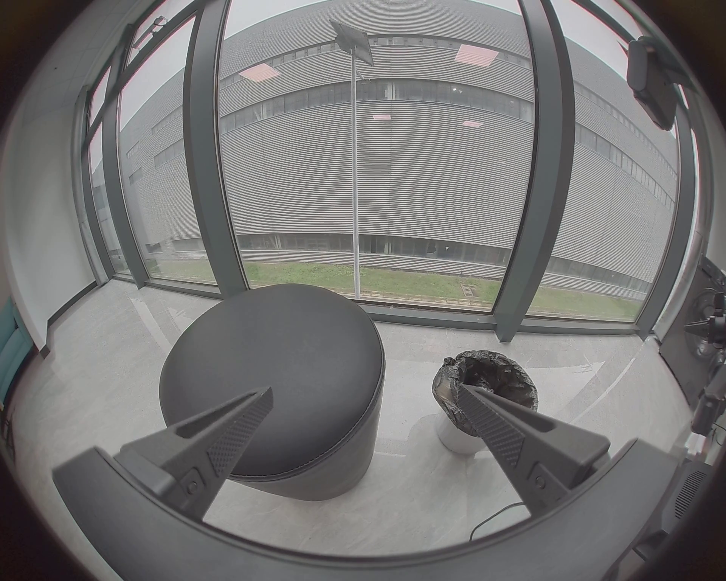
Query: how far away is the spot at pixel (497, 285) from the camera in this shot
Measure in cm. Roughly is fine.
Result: Depth: 81 cm.
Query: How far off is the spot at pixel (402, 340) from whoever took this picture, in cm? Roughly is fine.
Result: Approximately 80 cm.
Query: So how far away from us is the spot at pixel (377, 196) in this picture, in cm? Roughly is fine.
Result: Looks like 72 cm.
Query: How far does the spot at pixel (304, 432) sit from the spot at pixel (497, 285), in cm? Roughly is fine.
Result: 97 cm
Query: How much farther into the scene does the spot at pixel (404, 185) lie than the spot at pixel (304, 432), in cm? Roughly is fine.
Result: Around 53 cm deeper.
